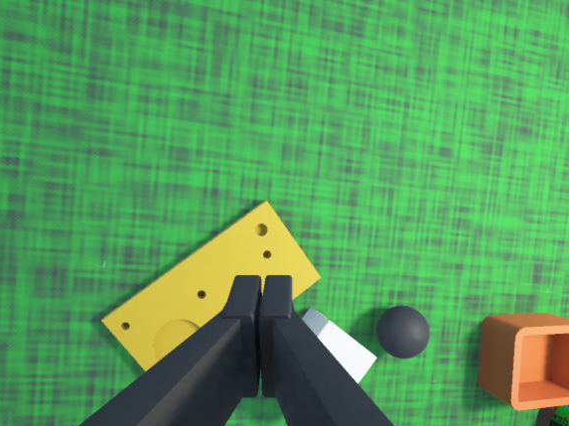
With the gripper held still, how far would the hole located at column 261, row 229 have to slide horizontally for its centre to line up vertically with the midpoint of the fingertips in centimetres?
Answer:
3.7 centimeters
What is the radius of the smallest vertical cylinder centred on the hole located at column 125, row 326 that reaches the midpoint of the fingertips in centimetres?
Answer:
8.4 centimeters
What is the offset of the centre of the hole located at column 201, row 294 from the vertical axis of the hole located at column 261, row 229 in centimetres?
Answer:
6.6 centimeters
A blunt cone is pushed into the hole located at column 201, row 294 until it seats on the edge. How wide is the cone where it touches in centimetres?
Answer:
0.6 centimeters
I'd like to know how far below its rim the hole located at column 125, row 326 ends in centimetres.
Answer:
0.7 centimeters
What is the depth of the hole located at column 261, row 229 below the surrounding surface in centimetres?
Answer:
0.6 centimeters
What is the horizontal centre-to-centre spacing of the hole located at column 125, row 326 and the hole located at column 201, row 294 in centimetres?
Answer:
5.7 centimeters
